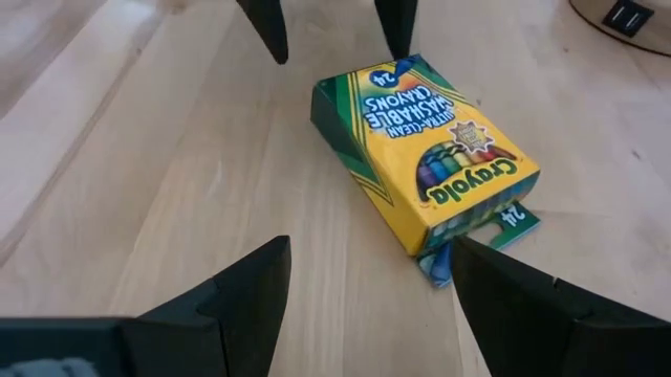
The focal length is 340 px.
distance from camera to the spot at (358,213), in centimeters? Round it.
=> Somewhere near 16 cm.
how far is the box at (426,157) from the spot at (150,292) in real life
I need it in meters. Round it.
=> Straight line: 0.13 m.
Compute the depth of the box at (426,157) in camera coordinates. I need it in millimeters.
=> Around 153 mm.
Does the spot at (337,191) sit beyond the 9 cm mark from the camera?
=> yep
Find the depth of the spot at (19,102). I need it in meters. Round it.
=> 0.19 m or so.
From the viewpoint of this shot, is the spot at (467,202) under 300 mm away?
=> yep
